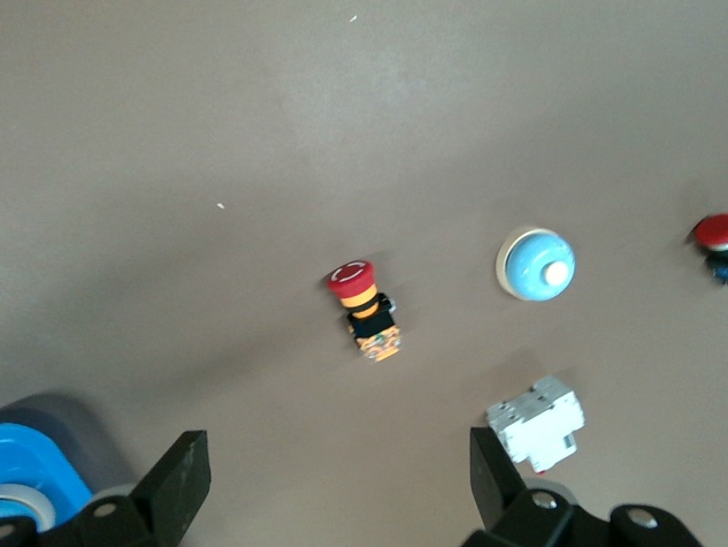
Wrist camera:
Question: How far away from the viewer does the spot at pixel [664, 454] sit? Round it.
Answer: 50 centimeters

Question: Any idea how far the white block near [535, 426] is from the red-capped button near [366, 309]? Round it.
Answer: 20 centimeters

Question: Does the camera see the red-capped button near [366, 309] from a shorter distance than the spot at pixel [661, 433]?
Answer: yep

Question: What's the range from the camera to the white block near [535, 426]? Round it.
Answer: 40 centimeters

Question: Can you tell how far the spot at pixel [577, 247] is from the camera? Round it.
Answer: 41 centimeters

